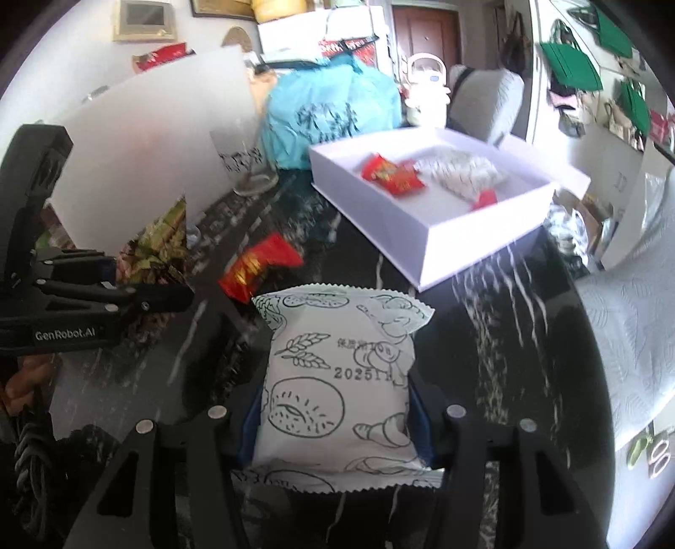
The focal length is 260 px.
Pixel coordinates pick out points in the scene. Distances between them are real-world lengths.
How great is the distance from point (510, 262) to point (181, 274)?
28.0 centimetres

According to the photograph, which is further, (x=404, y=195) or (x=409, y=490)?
(x=404, y=195)

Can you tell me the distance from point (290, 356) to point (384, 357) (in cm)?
3.4

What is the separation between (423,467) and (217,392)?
0.492ft

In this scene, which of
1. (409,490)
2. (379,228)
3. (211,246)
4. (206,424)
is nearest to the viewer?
(206,424)

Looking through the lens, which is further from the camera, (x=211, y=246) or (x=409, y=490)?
(x=211, y=246)

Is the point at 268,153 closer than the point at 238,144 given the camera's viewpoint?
No

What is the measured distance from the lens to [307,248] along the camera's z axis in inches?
10.03

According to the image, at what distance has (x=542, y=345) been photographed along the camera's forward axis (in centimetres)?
15.2

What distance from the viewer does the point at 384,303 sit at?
116 millimetres

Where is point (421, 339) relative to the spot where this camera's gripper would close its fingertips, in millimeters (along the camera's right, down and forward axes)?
(61, -3, 46)

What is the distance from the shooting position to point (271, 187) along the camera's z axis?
1.185 ft

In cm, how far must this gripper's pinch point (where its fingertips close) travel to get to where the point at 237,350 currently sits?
9.6

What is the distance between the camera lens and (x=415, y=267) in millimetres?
195

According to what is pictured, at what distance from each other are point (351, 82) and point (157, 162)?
11.00 inches

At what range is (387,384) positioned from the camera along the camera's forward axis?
0.084 meters

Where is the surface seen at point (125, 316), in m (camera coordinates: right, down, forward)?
(-0.107, 0.012, 0.101)

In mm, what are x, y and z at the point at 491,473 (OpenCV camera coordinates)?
(94, 108, 106)

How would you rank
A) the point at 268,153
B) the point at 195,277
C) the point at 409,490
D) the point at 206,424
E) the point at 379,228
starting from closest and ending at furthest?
1. the point at 206,424
2. the point at 409,490
3. the point at 379,228
4. the point at 195,277
5. the point at 268,153

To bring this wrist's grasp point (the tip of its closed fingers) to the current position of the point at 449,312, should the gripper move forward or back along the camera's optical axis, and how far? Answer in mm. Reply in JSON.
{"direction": "forward", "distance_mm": 57}

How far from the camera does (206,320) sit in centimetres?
21.0

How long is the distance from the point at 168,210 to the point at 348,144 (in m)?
0.259

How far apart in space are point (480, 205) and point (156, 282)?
0.293 meters

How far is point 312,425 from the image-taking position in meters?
0.074

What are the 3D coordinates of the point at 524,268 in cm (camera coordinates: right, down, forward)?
(18.6, -2.4, 20.4)

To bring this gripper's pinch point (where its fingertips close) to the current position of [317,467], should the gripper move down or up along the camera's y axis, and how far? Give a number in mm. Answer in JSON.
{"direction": "down", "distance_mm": 18}

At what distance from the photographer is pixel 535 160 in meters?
0.360
